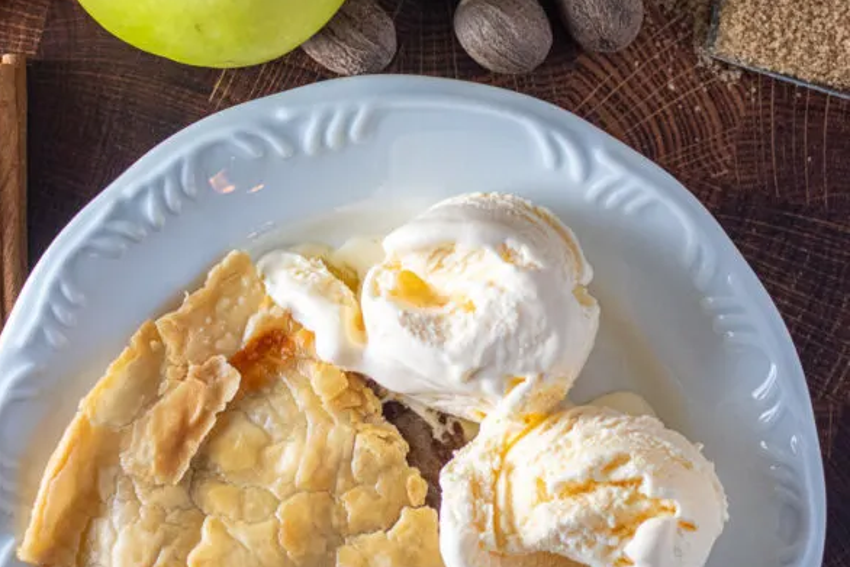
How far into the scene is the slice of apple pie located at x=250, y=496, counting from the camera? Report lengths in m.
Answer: Somewhere near 0.464 m.
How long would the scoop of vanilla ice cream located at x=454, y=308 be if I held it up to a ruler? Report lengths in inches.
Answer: It's about 2.9 in long.
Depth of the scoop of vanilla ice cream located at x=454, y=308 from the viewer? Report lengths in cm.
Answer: The scoop of vanilla ice cream located at x=454, y=308 sits about 44.2 cm away.
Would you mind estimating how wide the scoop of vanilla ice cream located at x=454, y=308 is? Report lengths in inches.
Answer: Just about 1.9 in.
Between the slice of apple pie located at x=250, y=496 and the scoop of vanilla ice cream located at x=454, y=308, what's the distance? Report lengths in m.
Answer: ~0.069 m
